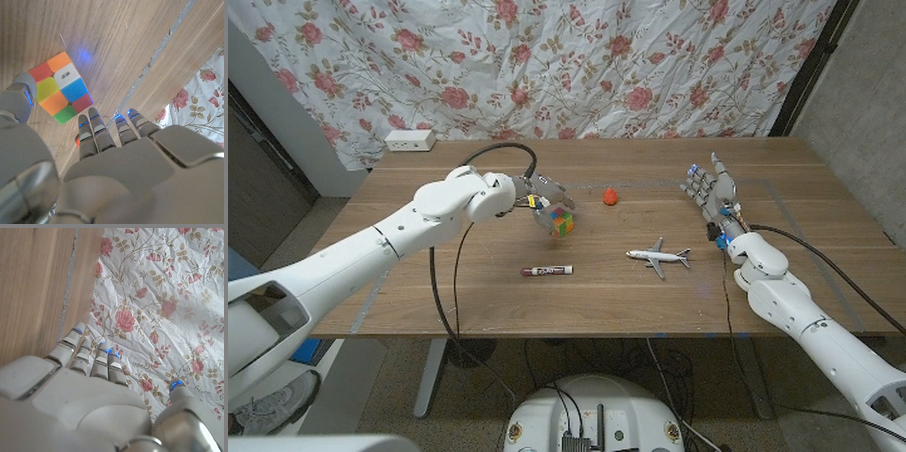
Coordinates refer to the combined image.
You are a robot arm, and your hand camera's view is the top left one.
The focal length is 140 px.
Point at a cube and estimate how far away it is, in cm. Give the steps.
Position in the image: (61, 87)
Edges: (37, 102), (80, 76)
Size in the image = √((80 − 37)² + (102 − 76)²) = 50 px
Actual size ≈ 4.8 cm
Distance from the camera = focal length × actual size ÷ size in the image = 140 × 4.8 ÷ 50 = 13.4 cm
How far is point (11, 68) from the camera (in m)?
0.147
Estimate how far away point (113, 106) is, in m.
0.311
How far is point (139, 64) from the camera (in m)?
0.259
